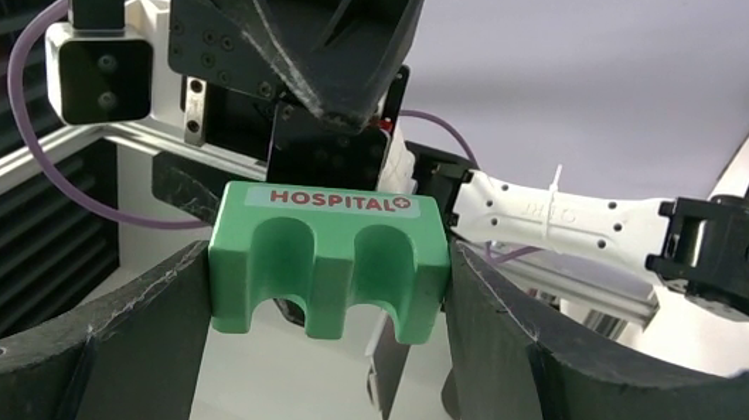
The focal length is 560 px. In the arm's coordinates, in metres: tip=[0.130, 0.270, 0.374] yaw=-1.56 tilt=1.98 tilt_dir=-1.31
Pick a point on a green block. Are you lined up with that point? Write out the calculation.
Green block: pixel (330, 251)
Where the gripper would land if lowered vertically: (367, 271)
Offset right in the picture ~ -0.004 m
Offset up in the picture ~ -0.017 m (measured in the arm's xy plane; from this camera angle, the point appears above the landing spot)
Picture right, in the arm's axes = (cos(yaw), sin(yaw)) = (cos(-1.56), sin(-1.56)) = (0.011, -1.000)
Picture up, in the arm's axes = (-sin(yaw), cos(yaw)) = (1.000, 0.011)
Move = offset right * picture right + offset up * picture up = -0.004 * (0.011, -1.000) + (-0.017) * (1.000, 0.011) = (-0.017, 0.004) m
Target = tip + move = (0.130, 0.270) + (-0.017, 0.004) = (0.113, 0.274) m
Length of the move = sqrt((-0.017)**2 + 0.004**2) = 0.017 m
Lined up (within 0.02 m)? 0.017 < 0.02, so yes
